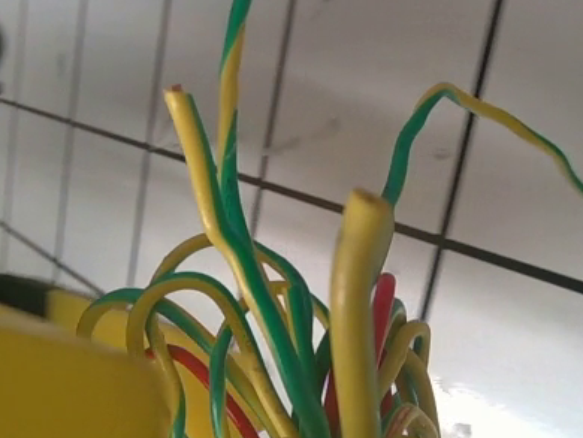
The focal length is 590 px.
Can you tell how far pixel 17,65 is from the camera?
~482 mm

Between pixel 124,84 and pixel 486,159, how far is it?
~244 mm

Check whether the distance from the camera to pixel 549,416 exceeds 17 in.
No

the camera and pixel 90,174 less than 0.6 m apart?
Yes

